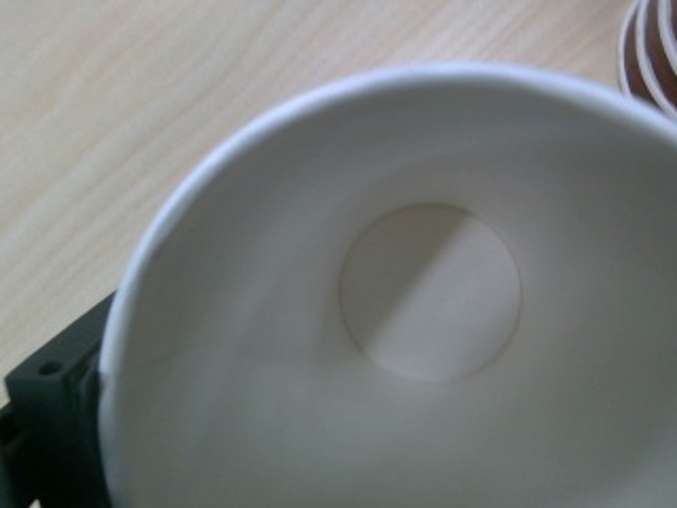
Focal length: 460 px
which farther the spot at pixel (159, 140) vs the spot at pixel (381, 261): the spot at pixel (159, 140)
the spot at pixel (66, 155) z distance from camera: 190 mm
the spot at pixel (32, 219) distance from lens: 188 mm
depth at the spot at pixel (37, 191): 189 mm
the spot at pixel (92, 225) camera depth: 185 mm
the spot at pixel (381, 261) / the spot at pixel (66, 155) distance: 136 mm
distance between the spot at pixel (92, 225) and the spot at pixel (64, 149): 34 mm
